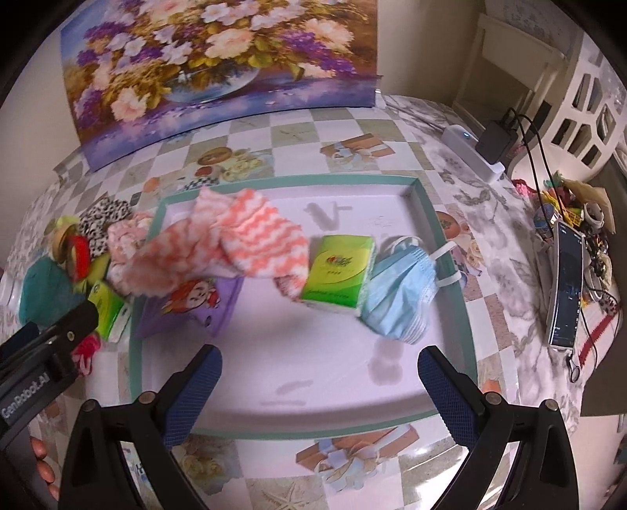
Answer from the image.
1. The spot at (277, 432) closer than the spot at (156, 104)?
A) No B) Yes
B) Yes
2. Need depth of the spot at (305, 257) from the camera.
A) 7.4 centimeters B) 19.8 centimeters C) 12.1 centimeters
B) 19.8 centimeters
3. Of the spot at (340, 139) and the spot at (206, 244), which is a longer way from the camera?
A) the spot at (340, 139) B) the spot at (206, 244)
A) the spot at (340, 139)
